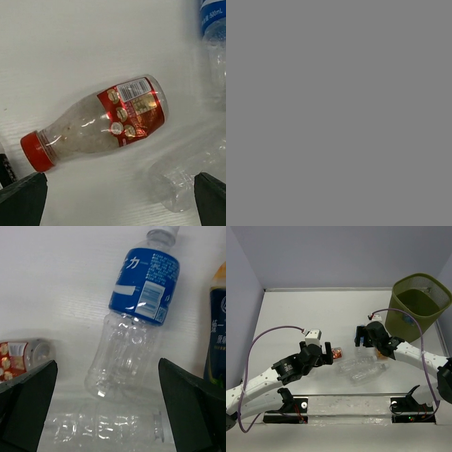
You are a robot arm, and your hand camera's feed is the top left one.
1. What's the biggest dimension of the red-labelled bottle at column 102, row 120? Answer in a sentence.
The true length of the red-labelled bottle at column 102, row 120, not its pixel size, is 144 millimeters.
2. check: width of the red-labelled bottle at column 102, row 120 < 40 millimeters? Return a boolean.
false
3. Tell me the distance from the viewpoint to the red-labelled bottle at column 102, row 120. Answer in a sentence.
The z-distance from the camera to the red-labelled bottle at column 102, row 120 is 253 millimeters.
